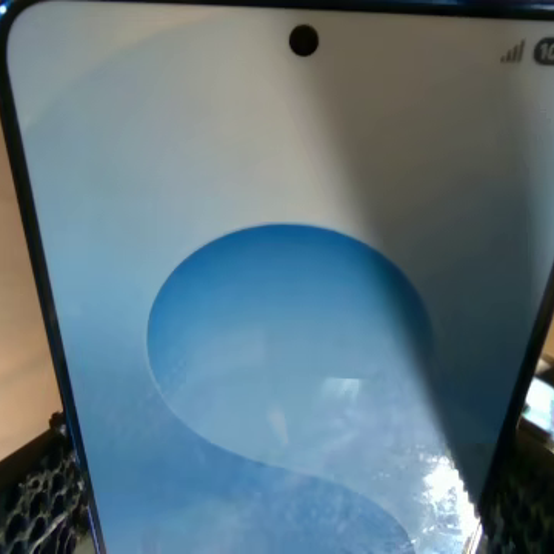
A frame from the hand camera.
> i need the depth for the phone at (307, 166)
It's 6.9 centimetres away.
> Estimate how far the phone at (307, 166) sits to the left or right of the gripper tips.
Should be 0.4 centimetres right.
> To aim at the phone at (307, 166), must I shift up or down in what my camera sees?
Camera frame says up.
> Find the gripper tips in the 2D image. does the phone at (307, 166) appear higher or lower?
In the 2D image, the phone at (307, 166) appears higher than the gripper tips.
